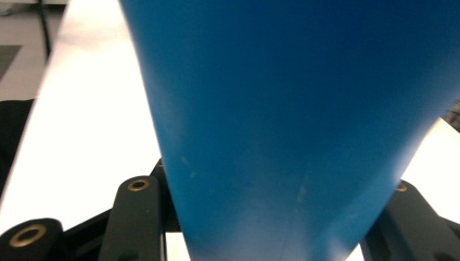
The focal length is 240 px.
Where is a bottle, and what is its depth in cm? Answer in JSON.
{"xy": [293, 98], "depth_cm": 3.9}
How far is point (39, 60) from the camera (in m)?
1.29
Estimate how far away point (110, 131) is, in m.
0.27
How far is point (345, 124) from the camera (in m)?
0.04
